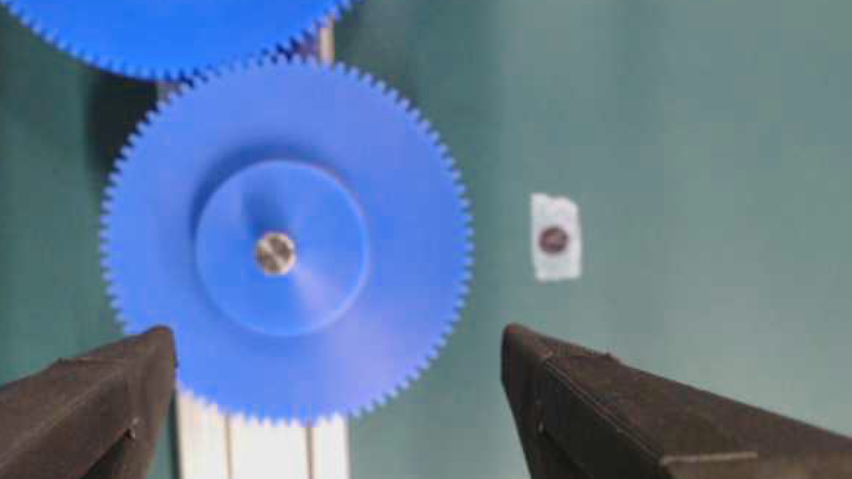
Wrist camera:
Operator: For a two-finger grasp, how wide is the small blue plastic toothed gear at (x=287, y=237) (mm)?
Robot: 122 mm.
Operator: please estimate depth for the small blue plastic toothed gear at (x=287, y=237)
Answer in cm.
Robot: 28.0 cm.
